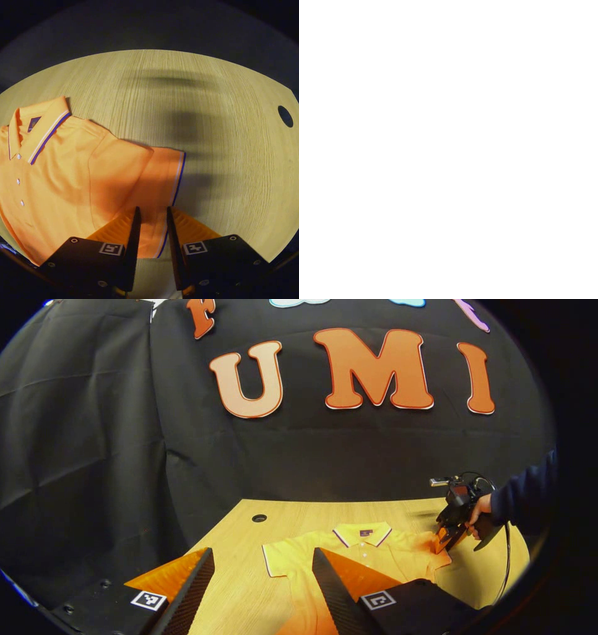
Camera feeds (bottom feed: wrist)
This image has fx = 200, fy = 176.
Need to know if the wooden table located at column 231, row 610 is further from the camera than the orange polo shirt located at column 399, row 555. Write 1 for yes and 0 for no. 0
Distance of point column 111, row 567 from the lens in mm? Estimated at 392 mm.
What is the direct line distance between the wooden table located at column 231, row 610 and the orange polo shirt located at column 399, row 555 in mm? roughly 430 mm
